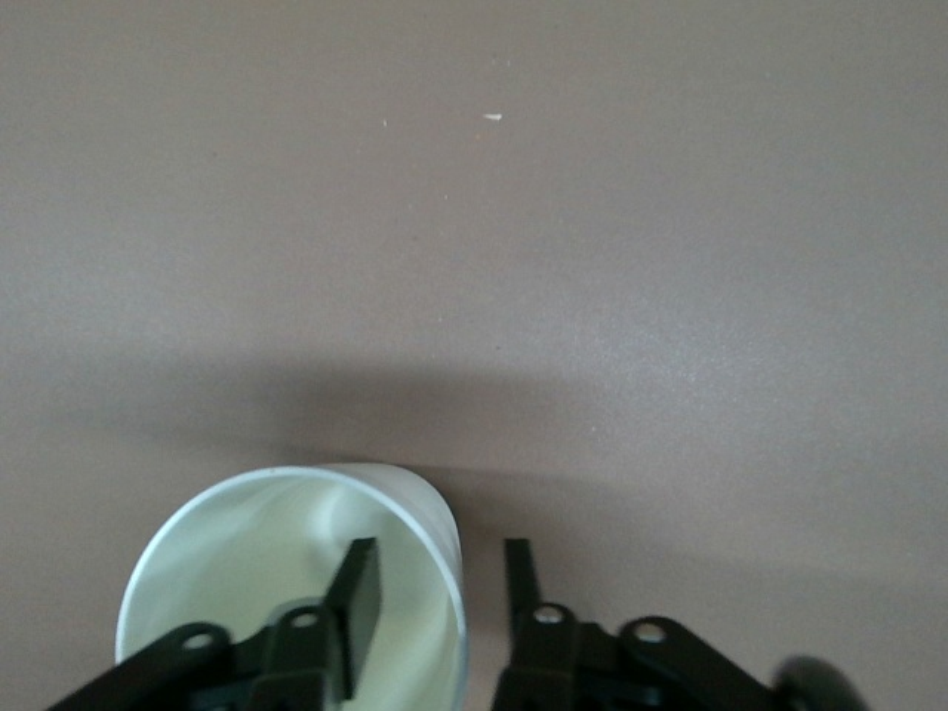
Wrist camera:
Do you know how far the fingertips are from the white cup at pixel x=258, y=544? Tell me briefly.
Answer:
From the fingertips, the distance to the white cup at pixel x=258, y=544 comes to 5.4 cm.
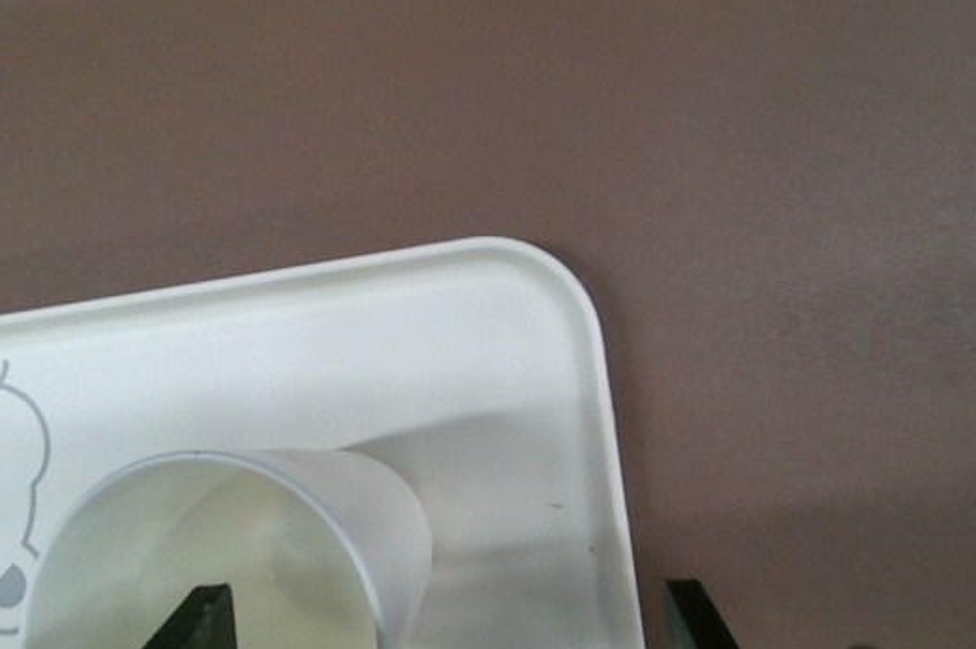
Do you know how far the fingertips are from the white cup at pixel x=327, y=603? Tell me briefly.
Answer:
From the fingertips, the distance to the white cup at pixel x=327, y=603 comes to 7.4 cm.
